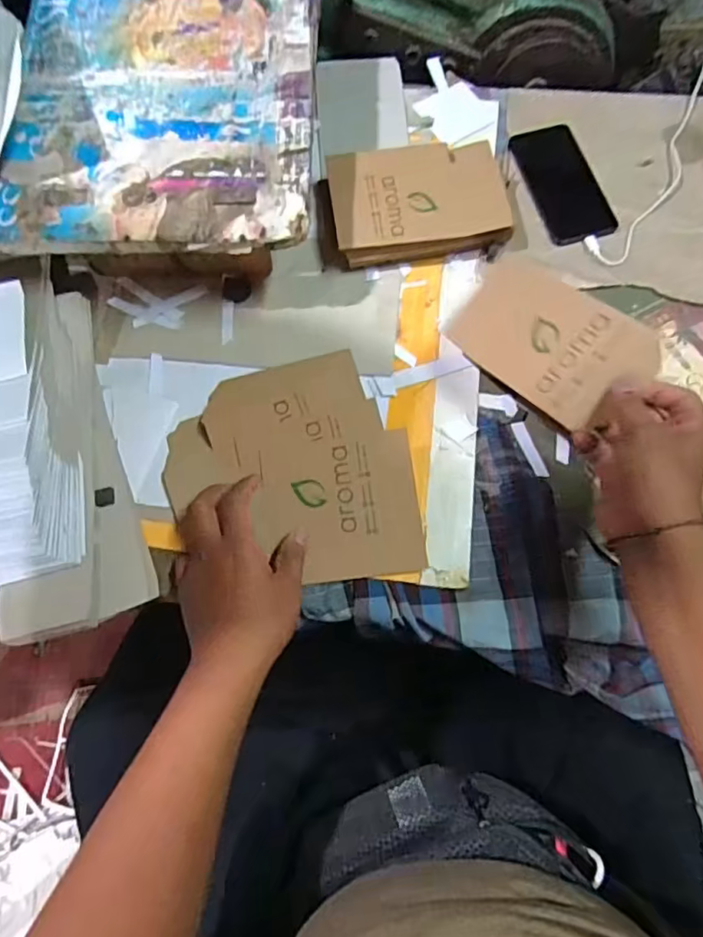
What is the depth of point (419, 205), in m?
0.609
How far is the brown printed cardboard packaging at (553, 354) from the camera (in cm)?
49.4
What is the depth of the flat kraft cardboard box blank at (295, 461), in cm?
52.8
